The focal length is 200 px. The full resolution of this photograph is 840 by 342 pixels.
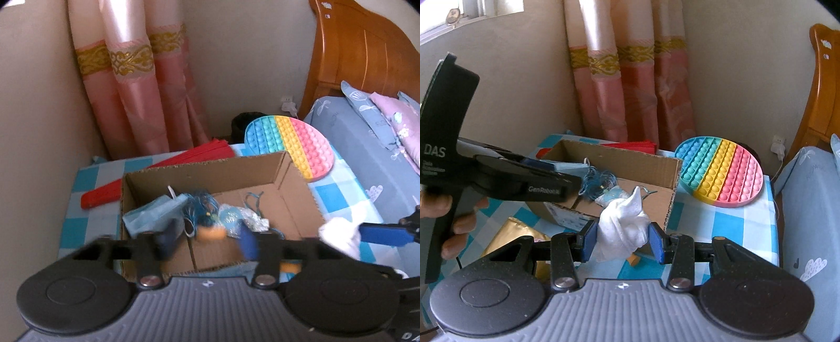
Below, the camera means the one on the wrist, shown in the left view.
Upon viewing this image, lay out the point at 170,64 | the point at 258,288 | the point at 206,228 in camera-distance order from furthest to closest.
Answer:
the point at 170,64, the point at 206,228, the point at 258,288

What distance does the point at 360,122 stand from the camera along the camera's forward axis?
0.680 m

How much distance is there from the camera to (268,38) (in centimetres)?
77.1

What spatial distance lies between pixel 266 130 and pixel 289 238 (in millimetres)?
237

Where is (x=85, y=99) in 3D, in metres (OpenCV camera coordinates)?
(-0.296, -0.186, 0.380)

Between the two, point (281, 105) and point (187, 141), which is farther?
point (281, 105)

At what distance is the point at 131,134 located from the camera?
1.525ft

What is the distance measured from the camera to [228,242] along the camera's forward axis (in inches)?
9.60

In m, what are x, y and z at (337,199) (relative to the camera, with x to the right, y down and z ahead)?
(0.231, 0.041, 0.291)

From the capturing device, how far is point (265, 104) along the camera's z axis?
107.4 centimetres

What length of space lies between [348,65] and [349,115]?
0.300 meters

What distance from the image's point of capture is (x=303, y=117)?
39.08 inches

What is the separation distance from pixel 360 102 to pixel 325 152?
67.9cm

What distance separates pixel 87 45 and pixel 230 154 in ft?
1.234

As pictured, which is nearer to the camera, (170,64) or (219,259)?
(219,259)

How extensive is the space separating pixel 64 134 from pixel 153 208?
0.845ft

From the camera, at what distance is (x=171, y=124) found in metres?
0.514

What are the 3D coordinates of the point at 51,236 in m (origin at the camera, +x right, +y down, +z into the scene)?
(-0.243, 0.092, 0.221)

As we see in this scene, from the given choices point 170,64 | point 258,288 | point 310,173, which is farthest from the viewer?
point 170,64

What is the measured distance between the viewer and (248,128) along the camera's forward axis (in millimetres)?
400

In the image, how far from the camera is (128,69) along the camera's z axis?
282 millimetres

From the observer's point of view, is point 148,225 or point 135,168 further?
point 135,168

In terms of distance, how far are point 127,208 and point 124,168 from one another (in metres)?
0.148
